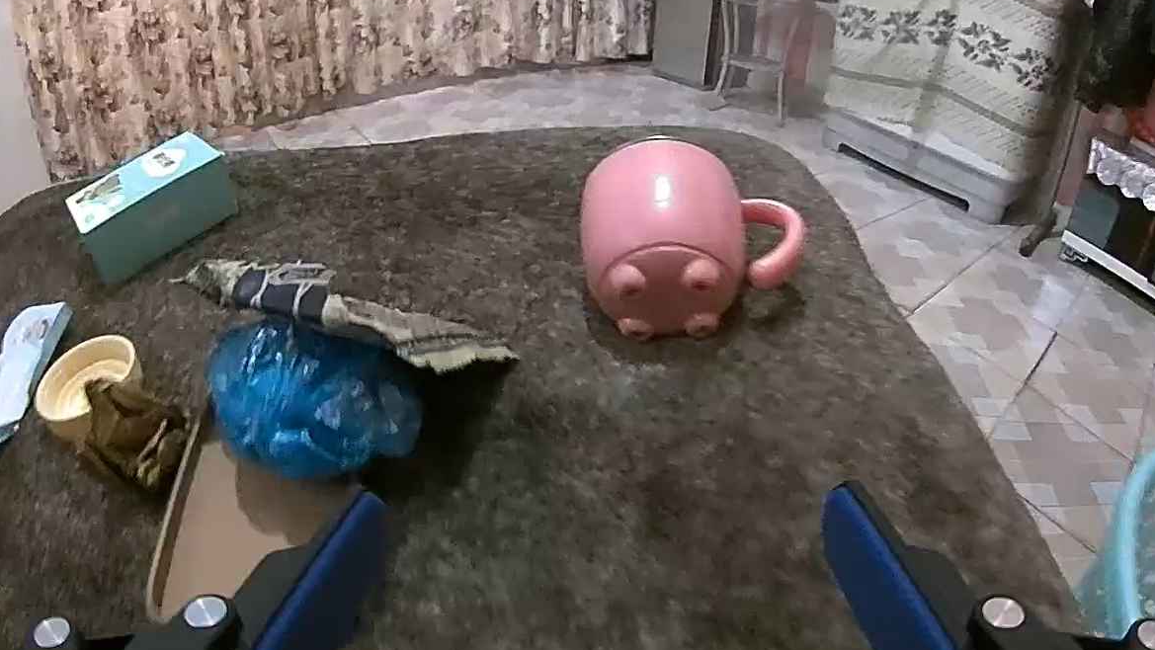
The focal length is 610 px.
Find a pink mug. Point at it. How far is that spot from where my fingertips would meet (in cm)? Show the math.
Where the fingertips would meet: at (606, 484), depth ≈ 12.9 cm
Pink mug: at (667, 218), depth ≈ 24.9 cm
Ahead = object depth − fingertip depth = 24.9 − 12.9 = 12.0 cm
Right of the fingertips ≈ 2.6 cm
Down from the fingertips ≈ -7.7 cm
Straight-line distance = √(ahead² + right² + down²) = √(12.0² + 2.6² + (-7.7)²) = 14.5 cm
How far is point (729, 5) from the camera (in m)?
2.345
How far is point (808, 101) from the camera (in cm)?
230.0
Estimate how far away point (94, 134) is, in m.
1.588
